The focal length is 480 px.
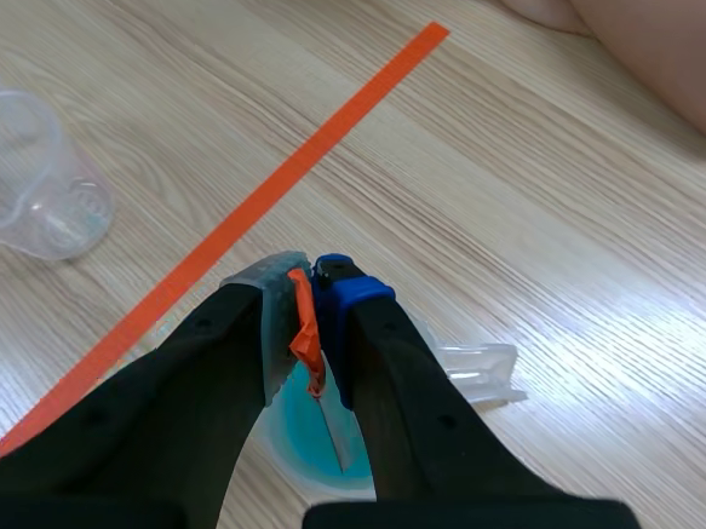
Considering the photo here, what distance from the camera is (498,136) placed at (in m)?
0.353

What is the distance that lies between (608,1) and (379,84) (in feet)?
0.560

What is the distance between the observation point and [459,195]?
0.341 metres

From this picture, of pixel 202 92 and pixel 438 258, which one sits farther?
pixel 202 92

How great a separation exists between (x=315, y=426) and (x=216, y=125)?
0.246 metres

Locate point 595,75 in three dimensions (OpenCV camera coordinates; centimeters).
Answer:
(18.8, -14.7, 36.2)

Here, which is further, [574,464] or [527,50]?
[527,50]

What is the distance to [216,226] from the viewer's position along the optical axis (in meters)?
0.350

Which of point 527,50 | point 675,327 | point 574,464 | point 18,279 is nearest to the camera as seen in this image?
point 574,464

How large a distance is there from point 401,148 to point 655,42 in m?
0.185

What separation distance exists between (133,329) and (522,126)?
12.55 inches

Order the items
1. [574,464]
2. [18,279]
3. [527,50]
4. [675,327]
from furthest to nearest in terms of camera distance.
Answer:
[527,50] > [18,279] > [675,327] > [574,464]

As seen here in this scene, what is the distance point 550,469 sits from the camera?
27.9 centimetres

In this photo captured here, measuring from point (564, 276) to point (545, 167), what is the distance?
0.272 ft

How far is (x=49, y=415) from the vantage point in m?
0.314

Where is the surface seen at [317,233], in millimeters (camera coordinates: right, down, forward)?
(-25, -23, 341)

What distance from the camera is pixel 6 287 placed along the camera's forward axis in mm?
348

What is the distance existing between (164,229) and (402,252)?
0.582 feet

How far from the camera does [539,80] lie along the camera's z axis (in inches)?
14.37

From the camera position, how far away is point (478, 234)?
0.331m

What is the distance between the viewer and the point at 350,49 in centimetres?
39.2

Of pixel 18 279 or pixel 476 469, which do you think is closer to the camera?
pixel 476 469

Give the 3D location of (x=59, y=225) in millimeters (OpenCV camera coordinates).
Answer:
(-190, -25, 306)
